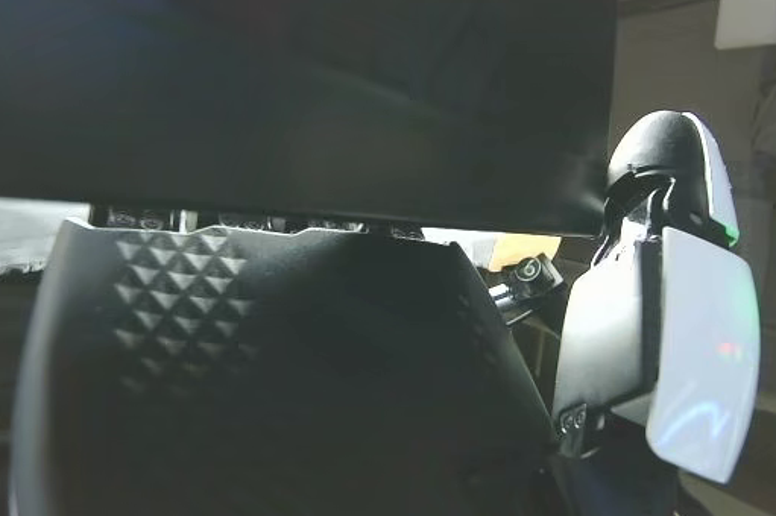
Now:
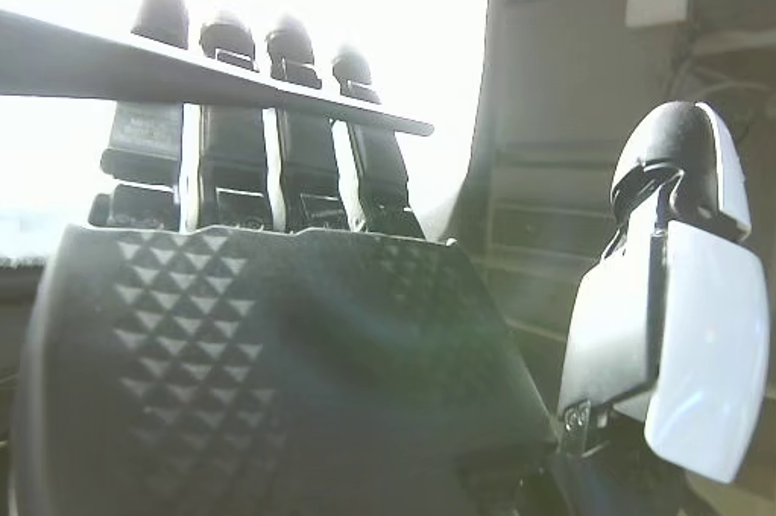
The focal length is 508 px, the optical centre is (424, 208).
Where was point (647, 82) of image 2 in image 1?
[732, 105]
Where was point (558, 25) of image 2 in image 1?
[640, 43]
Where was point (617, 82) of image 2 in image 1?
[700, 103]
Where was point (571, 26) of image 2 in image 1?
[654, 45]
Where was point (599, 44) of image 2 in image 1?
[682, 64]
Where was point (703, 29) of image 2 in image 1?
out of view
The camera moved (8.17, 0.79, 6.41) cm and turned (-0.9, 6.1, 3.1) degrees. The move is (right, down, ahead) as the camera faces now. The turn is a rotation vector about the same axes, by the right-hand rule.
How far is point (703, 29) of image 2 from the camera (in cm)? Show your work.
In image 1: out of view, so can't triangulate
Depth ~ 200.7 cm
